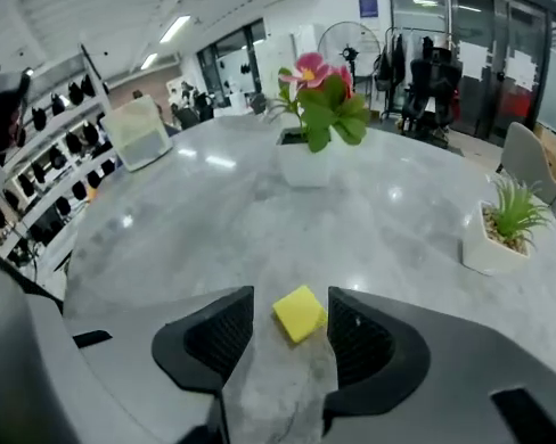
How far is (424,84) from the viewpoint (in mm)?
1056

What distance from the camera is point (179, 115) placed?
2859mm

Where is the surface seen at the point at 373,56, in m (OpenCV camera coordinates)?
(1.476, -2.581, 1.760)

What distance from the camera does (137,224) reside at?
0.251 metres

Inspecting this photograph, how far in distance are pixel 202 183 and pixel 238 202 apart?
0.109 m

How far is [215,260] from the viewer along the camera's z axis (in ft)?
0.586

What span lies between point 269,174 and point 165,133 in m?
0.460

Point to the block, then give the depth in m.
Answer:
(300, 313), 0.115 m

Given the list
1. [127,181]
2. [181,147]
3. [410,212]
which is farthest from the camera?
[181,147]

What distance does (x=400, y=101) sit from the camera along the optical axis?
2213 mm

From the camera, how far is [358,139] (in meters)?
0.155

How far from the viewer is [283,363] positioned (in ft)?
0.350

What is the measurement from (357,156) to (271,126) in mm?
295

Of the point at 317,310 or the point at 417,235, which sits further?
the point at 417,235

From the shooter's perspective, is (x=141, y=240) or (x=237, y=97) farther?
(x=237, y=97)

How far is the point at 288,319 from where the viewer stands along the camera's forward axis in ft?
0.374

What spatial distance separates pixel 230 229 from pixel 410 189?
24.0 cm

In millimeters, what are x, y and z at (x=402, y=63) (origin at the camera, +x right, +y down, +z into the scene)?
(1759, -2226, 1486)
